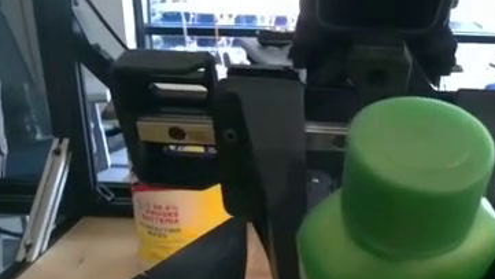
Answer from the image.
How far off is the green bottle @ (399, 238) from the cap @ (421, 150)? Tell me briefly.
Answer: Roughly 14 mm in a straight line.
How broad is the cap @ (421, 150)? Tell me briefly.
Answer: About 21 mm.
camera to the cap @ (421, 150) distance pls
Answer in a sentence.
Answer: The cap @ (421, 150) sits about 68 mm away.
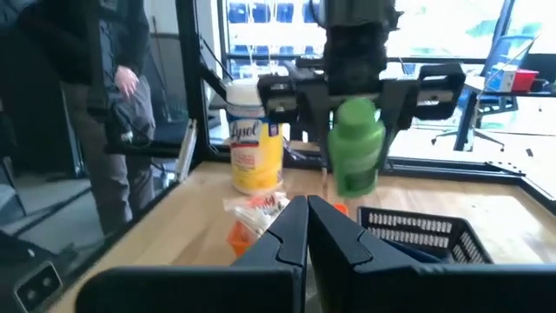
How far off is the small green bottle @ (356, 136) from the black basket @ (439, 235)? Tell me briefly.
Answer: Roughly 326 mm in a straight line.
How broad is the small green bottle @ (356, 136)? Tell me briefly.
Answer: About 36 mm.
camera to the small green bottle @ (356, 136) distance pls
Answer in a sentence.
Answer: The small green bottle @ (356, 136) sits about 181 mm away.
